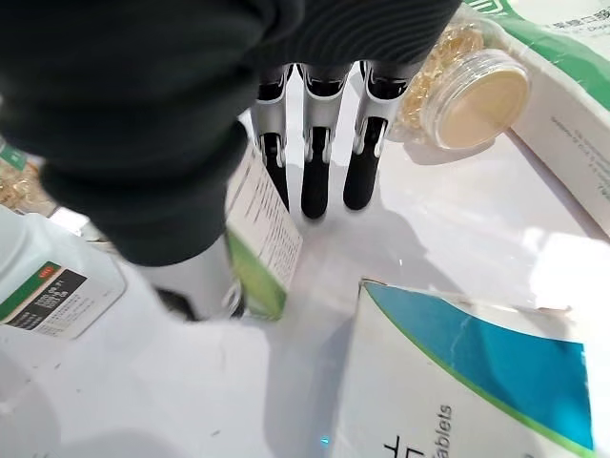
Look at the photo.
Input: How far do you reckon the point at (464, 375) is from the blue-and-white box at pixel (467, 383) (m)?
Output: 0.002 m
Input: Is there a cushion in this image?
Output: nope
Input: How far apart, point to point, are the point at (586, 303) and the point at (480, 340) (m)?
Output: 0.059 m
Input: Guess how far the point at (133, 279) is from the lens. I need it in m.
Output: 0.151 m
